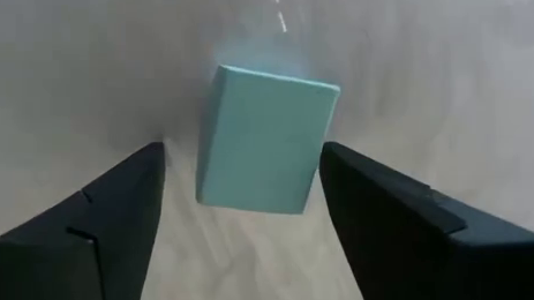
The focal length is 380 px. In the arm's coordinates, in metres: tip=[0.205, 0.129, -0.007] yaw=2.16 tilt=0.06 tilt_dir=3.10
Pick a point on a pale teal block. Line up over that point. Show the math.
Pale teal block: pixel (264, 137)
Where the gripper would land: (252, 162)
Gap right in the picture ~ 0.001 m
Gap up in the picture ~ 0.012 m
Picture right, in the arm's axes = (cos(yaw), sin(yaw)) = (cos(2.16), sin(2.16)) = (-0.556, 0.831)
Picture up, in the arm's axes = (-sin(yaw), cos(yaw)) = (-0.831, -0.556)
Move = gap right * picture right + gap up * picture up = 0.001 * (-0.556, 0.831) + 0.012 * (-0.831, -0.556) = (-0.011, -0.006) m
Target = tip + move = (0.205, 0.129) + (-0.011, -0.006) = (0.194, 0.123) m
Distance to move = sqrt((-0.011)**2 + (-0.006)**2) = 0.013 m
Lined up before moving (within 0.02 m)? 0.013 < 0.02, so yes
